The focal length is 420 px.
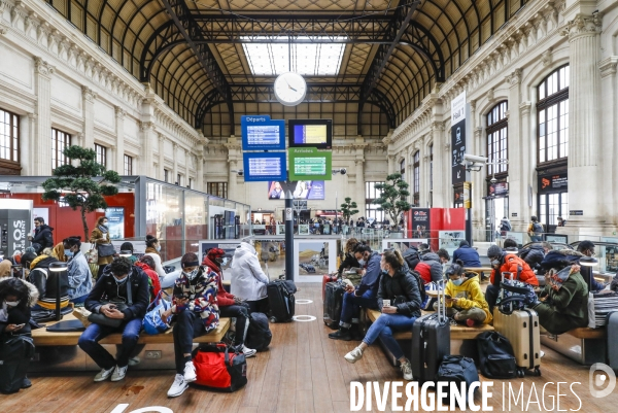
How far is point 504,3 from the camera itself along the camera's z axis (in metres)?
19.5

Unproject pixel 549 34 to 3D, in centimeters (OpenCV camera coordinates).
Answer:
(909, -650, 1603)

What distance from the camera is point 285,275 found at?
9.43m

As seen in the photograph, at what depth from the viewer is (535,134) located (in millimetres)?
17953

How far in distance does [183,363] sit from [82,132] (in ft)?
61.9

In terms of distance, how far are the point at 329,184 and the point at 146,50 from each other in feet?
72.3

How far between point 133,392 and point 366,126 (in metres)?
42.2

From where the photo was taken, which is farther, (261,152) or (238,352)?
(261,152)

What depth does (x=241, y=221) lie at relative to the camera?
922 inches

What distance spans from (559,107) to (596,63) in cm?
282

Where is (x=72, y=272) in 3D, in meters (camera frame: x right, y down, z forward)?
(-3.24, 0.90, 5.82)

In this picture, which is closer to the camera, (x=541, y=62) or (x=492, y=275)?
(x=492, y=275)

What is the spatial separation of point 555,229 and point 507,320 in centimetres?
1366

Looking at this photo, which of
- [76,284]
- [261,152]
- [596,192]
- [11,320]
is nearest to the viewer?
[11,320]

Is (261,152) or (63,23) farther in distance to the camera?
(63,23)

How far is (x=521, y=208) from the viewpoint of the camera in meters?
18.2

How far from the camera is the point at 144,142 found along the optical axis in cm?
2789

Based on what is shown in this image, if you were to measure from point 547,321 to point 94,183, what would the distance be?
10849 mm

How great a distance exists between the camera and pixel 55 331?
4.74 metres

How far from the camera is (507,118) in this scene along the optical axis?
65.8 ft

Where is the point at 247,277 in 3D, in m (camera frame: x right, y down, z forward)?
(-0.92, 1.06, 6.35)

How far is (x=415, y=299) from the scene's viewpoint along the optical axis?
4.82 metres

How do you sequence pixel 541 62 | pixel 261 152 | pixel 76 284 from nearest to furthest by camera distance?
1. pixel 76 284
2. pixel 261 152
3. pixel 541 62
